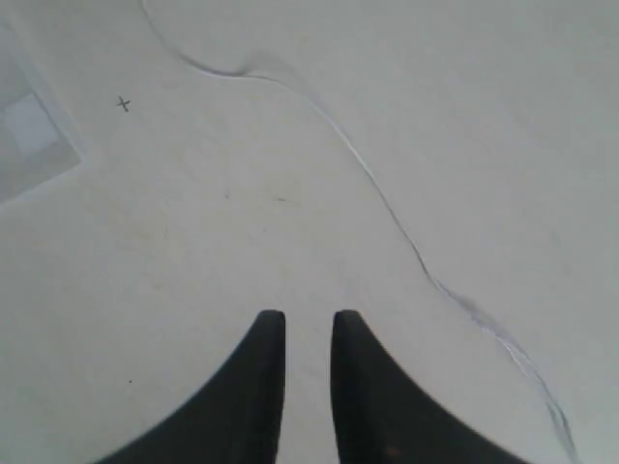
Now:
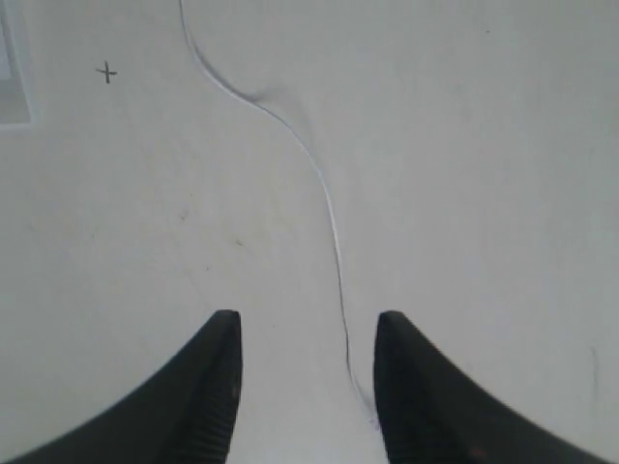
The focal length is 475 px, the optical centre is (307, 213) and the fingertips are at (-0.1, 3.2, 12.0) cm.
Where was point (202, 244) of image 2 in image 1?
[250, 211]
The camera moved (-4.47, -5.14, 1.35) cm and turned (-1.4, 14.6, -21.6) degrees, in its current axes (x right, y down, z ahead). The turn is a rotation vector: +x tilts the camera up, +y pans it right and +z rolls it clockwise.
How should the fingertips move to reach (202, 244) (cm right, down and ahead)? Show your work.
Match in image 1: (250, 211)
Lens distortion: small
Without the rotation = (250, 211) rotated by (1.4, -14.6, 21.6) degrees = (131, 153)
Disparity in y = 153 - 244 = -91 px
Pixels from centre = 153 - 213 = -60 px
Depth = (focal length * move down - pixels from centre * move ahead) / disparity = (475 * (-5.14) - (-60) * 1.35) / (-91) = (-2441.5 - (-81)) / (-91) = -2360.5 / (-91) = 25.9 cm
Right of the camera = (x - centre x) * depth / focal length = (202 - 307) * 25.9 / 475 = -5.7 cm
Down from the camera = (y - centre y) * depth / focal length = (244 - 213) * 25.9 / 475 = 1.7 cm
Offset = (right, down, depth) - fingertips = (-5.7, 1.7, 25.9) - (-0.1, 3.2, 12.0) = (-5.6, -1.5, 13.9) cm
Would the fingertips close on that exact spot? no
